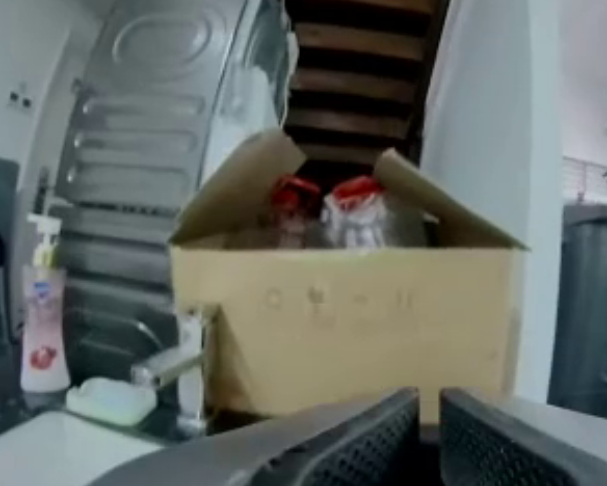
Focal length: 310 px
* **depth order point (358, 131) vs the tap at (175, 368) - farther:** Point (358, 131).
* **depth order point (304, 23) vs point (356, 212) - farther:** Point (304, 23).
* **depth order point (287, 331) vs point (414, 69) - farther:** Point (414, 69).
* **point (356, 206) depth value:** 27 inches.
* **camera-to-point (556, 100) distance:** 23 inches.
